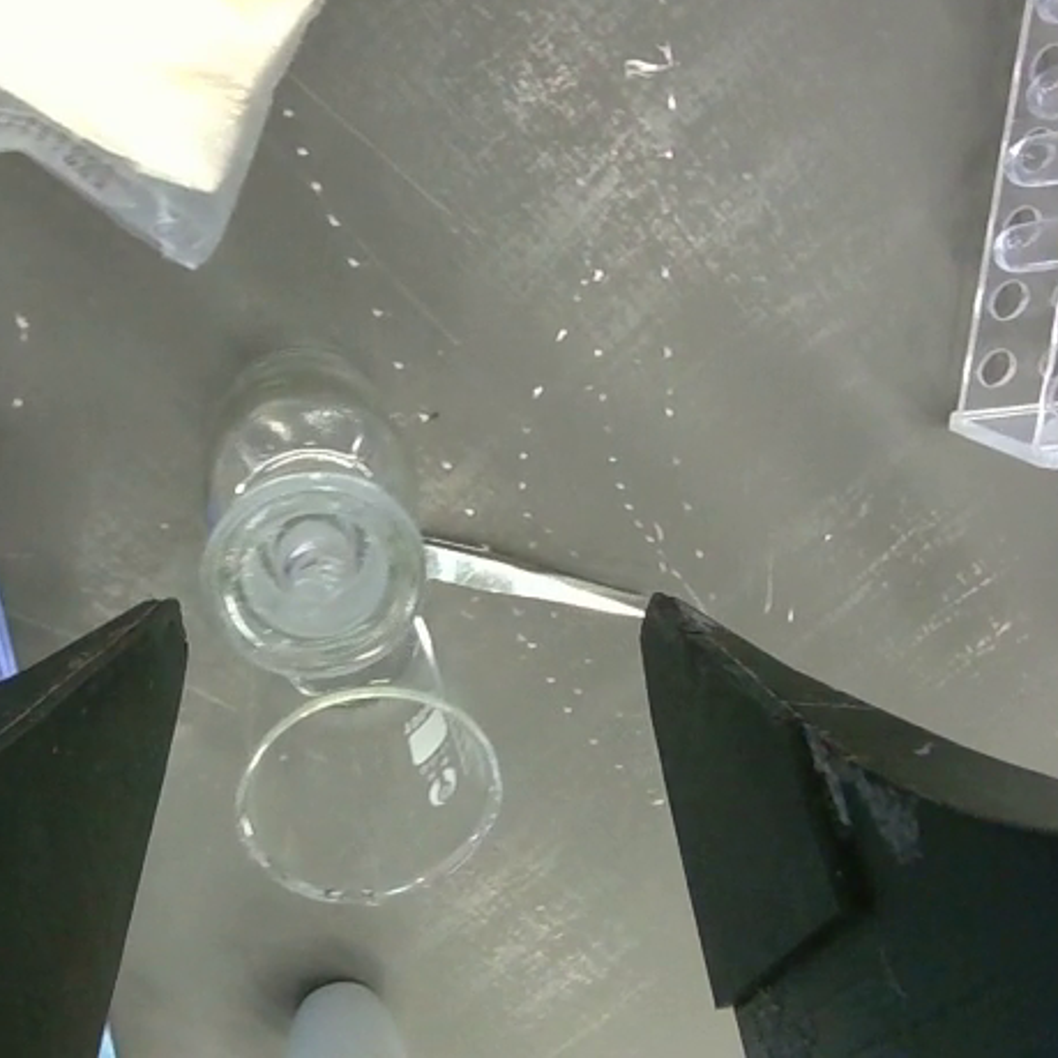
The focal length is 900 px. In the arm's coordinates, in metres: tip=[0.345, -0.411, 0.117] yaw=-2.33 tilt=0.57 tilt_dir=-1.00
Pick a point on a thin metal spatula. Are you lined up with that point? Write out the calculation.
Thin metal spatula: at (545, 579)
Where the gripper would land: (403, 601)
Offset right in the picture ≈ 0.052 m
Offset up in the picture ≈ -0.037 m, ignoring height (the point only appears above the landing spot because of the viewpoint)
Picture right, in the arm's axes = (cos(yaw), sin(yaw)) = (cos(-2.33), sin(-2.33)) = (-0.688, -0.725)
Picture up, in the arm's axes = (-sin(yaw), cos(yaw)) = (0.725, -0.688)
Move = offset right × picture right + offset up × picture up = 0.052 × (-0.688, -0.725) + (-0.037) × (0.725, -0.688) = (-0.063, -0.012) m
Target = tip + move = (0.345, -0.411) + (-0.063, -0.012) = (0.282, -0.423) m
Length of the move = √((-0.063)² + (-0.012)²) = 0.064 m
Lined up (within 0.02 m)? 0.064 ≥ 0.02, so no
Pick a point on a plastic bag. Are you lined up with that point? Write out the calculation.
Plastic bag: at (47, 56)
Where the gripper would land: (403, 601)
Offset right in the picture ≈ -0.064 m
Offset up in the picture ≈ 0.096 m
Picture right, in the arm's axes = (cos(yaw), sin(yaw)) = (cos(-2.33), sin(-2.33)) = (-0.688, -0.725)
Picture up, in the arm's axes = (-sin(yaw), cos(yaw)) = (0.725, -0.688)
Move = offset right × picture right + offset up × picture up = -0.064 × (-0.688, -0.725) + 0.096 × (0.725, -0.688) = (0.114, -0.020) m
Target = tip + move = (0.345, -0.411) + (0.114, -0.020) = (0.459, -0.431) m
Length of the move = √(0.114² + (-0.020)²) = 0.116 m
Lined up (within 0.02 m)? 0.116 ≥ 0.02, so no
